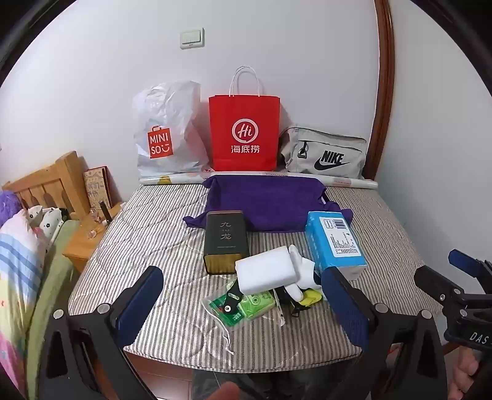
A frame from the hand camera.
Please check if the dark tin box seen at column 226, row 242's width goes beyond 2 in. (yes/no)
Yes.
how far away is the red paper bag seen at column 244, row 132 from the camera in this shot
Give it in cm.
Maybe 58.0 cm.
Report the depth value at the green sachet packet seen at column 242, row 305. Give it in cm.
Looks like 27.6 cm.
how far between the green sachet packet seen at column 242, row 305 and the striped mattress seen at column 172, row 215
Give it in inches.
~12.5 in
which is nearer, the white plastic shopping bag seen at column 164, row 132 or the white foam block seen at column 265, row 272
It's the white foam block.
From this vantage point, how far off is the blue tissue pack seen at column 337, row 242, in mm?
The blue tissue pack seen at column 337, row 242 sits about 331 mm away.
